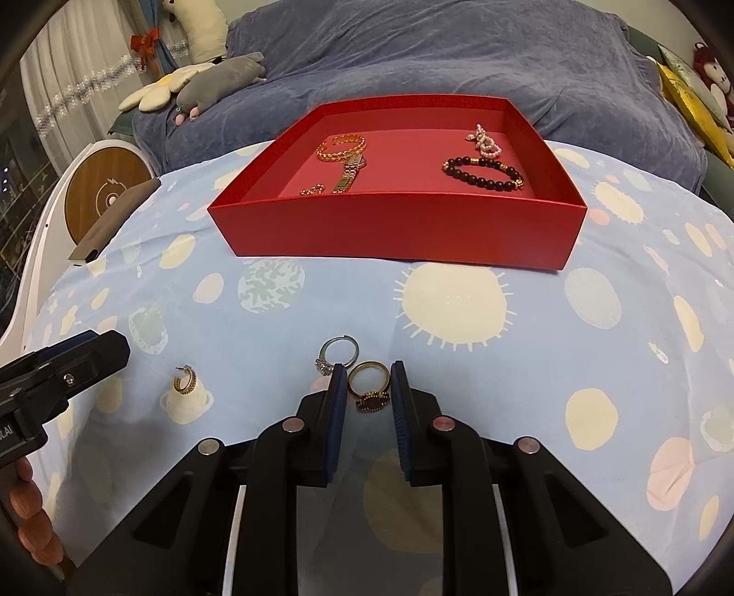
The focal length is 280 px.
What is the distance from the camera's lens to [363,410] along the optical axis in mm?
125

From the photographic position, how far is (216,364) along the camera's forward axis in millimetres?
151

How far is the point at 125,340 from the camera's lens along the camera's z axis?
0.10 meters

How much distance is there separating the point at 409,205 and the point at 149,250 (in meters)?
0.29

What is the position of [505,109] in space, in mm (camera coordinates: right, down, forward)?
(164, -225, 251)

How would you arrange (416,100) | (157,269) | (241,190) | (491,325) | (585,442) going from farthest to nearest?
(416,100), (157,269), (241,190), (491,325), (585,442)

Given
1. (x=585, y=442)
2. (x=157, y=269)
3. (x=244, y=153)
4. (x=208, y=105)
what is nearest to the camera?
(x=585, y=442)

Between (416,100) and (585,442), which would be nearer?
(585,442)

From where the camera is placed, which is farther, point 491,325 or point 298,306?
point 298,306

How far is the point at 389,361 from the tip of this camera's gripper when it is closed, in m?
0.01

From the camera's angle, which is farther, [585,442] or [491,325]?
[491,325]

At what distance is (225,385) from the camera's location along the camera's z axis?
0.14 metres

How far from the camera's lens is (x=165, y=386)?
145 mm

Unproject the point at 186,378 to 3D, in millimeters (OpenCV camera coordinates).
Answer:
(-115, 51, 147)

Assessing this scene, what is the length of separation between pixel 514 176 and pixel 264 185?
224mm

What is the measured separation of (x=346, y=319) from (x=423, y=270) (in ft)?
0.18

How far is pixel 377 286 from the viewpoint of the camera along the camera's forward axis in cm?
16.8

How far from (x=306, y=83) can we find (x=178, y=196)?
68.6 centimetres

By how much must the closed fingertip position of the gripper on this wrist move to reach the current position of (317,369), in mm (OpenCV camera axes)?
(-27, 0, 12)

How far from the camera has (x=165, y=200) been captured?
1.080 ft

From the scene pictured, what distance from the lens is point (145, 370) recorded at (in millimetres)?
154

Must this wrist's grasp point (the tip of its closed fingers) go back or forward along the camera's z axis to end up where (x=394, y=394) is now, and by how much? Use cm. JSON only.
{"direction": "back", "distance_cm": 2.5}

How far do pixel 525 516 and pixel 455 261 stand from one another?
14.4 centimetres

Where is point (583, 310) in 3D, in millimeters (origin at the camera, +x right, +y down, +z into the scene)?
(131, 8, 134)

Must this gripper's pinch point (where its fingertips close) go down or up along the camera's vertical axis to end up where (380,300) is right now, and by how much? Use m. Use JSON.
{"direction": "up", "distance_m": 0.035}

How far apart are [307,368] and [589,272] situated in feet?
0.63

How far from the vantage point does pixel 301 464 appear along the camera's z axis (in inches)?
2.61
